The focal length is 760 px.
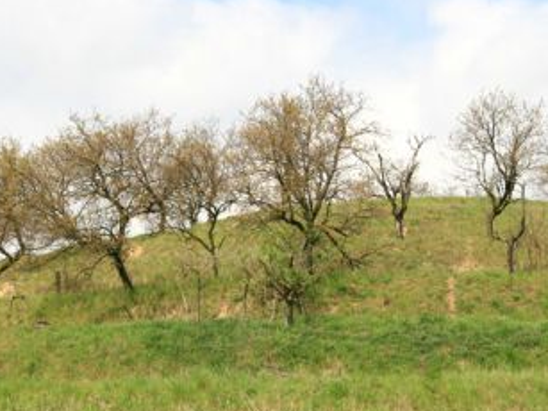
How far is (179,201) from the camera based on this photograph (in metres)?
42.4

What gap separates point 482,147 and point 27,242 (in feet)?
93.0

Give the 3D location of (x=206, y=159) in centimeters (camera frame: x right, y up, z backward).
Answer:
(-391, 261, -4383)

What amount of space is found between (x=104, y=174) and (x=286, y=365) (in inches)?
734

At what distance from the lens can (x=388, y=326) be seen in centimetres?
2768

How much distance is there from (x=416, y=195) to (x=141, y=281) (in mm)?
31051

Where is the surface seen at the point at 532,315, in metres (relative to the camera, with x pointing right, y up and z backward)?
(10.27, -4.43, -31.83)

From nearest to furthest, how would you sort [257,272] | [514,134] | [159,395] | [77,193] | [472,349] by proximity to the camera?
[159,395] < [472,349] < [257,272] < [77,193] < [514,134]

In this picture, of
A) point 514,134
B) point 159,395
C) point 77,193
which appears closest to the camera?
point 159,395

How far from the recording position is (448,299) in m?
34.7

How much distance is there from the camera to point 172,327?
2860 centimetres

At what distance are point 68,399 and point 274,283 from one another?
10.2 meters

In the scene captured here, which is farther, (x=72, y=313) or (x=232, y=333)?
(x=72, y=313)

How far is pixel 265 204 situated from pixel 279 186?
1.10 m

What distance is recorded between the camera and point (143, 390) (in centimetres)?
2197

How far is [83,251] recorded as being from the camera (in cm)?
4105

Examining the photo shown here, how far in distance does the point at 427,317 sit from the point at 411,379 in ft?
22.0

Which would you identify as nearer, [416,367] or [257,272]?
[416,367]

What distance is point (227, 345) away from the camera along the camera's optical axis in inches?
1054

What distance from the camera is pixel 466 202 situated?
56.1 metres

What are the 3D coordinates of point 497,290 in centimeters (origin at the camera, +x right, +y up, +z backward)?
(969, -375, -3473)

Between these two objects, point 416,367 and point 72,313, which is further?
point 72,313

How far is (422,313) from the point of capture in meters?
32.1
